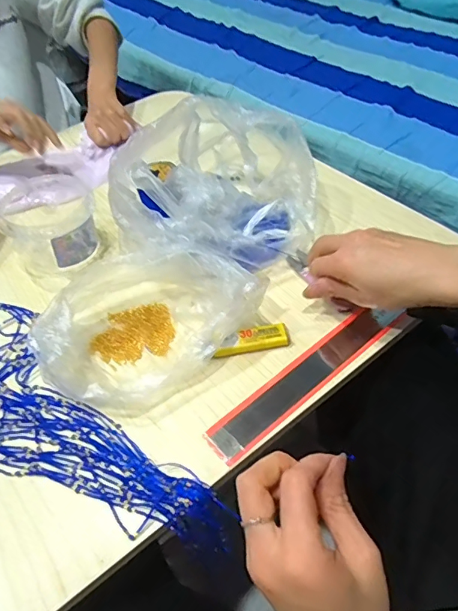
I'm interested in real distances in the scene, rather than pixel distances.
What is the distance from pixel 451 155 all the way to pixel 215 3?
706 mm

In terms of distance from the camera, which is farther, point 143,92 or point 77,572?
point 143,92

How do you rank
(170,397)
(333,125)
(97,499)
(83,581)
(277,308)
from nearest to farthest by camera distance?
(83,581) → (97,499) → (170,397) → (277,308) → (333,125)

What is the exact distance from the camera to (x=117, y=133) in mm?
654

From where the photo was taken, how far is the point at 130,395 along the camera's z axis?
38.2cm

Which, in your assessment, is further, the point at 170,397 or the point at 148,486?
the point at 170,397

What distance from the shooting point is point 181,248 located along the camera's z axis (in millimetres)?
430

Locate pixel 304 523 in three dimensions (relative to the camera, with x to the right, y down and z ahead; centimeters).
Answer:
(3.8, 11.2, 24.3)

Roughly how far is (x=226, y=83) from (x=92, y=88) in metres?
0.274

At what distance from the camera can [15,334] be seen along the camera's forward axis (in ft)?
1.479

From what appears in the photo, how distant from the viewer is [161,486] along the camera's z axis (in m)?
0.344

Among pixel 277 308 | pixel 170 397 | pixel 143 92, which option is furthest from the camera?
pixel 143 92

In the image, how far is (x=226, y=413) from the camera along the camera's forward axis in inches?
15.21

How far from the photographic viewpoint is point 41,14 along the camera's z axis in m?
0.740

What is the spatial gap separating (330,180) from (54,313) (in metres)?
0.375

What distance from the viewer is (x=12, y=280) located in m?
0.511

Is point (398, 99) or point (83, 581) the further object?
point (398, 99)

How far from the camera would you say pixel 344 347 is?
470 mm

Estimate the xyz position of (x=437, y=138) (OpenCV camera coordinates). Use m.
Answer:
(0.306, -0.245, 0.687)

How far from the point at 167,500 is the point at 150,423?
0.214 ft

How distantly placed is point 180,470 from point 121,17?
1.070m

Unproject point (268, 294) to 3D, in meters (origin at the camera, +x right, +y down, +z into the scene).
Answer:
(0.039, -0.011, 0.467)

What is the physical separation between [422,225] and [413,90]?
374 mm
